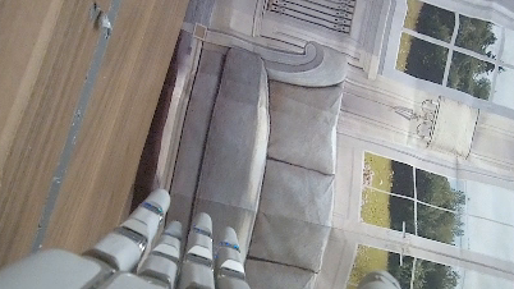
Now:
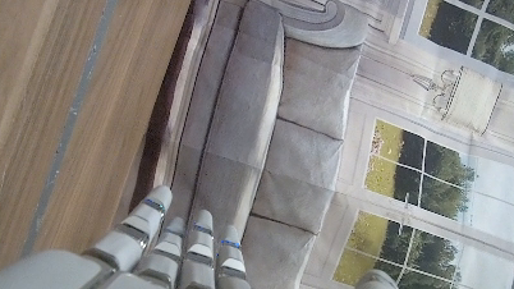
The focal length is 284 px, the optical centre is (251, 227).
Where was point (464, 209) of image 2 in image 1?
[460, 233]
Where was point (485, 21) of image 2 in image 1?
[455, 53]
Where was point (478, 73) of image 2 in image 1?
[456, 101]
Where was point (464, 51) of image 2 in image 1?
[440, 82]
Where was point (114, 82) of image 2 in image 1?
[99, 141]
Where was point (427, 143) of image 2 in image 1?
[416, 171]
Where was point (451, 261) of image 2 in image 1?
[455, 287]
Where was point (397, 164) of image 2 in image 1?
[389, 194]
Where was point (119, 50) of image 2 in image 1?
[104, 110]
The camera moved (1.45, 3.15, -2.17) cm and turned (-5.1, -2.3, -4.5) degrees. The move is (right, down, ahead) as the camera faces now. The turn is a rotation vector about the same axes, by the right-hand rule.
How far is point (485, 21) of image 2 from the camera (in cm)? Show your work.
Match in image 1: (455, 53)
Lens distortion: small, but non-square pixels can throw off triangulation
Depth ≈ 63.6 cm
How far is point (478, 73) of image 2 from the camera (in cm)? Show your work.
Match in image 1: (456, 101)
Lens distortion: small, but non-square pixels can throw off triangulation
Depth ≈ 64.8 cm
